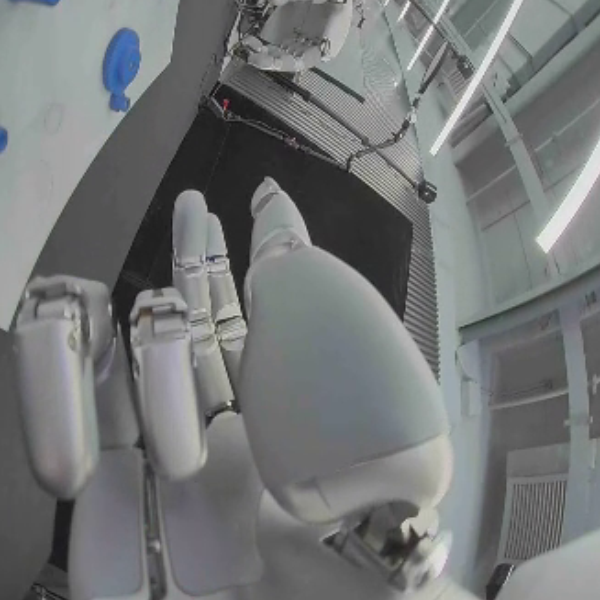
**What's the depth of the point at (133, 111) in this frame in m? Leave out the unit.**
0.27

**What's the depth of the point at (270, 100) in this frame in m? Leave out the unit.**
1.02

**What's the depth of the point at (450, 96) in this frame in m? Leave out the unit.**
2.66

